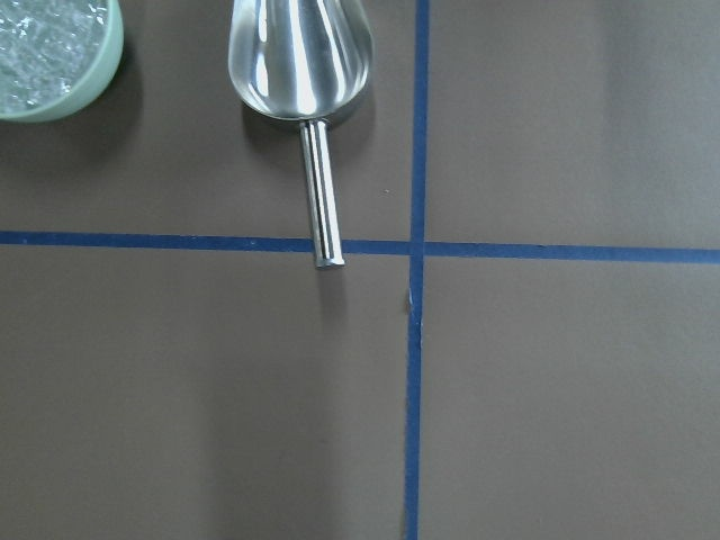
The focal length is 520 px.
Q: Please give distance of pixel (254, 271) from pixel (590, 410). (Unit: cm) Return JSON.
A: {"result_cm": 25.7}
Q: What's the range from the camera to pixel (482, 216), in cm? Return JSON.
A: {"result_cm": 37.4}
Q: How far away from the viewer does pixel (116, 100) sit, in cm? Return JSON.
A: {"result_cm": 38.6}
Q: What distance is pixel (588, 91) from the camera at, in cm? Return JSON.
A: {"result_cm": 37.6}
